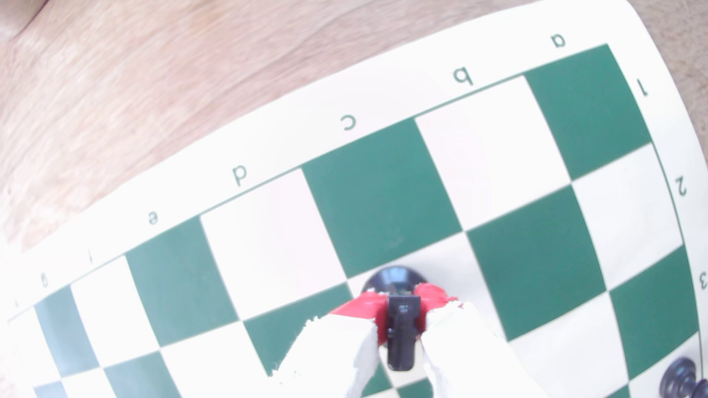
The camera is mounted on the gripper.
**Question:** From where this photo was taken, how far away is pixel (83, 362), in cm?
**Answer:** 14.6

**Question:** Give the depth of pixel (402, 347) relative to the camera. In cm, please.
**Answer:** 10.7

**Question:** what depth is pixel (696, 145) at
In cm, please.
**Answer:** 12.4

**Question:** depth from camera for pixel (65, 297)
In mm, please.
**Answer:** 148

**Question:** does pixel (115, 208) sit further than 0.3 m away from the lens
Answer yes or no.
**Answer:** No.

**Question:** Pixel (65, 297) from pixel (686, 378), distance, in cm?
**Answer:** 24.8

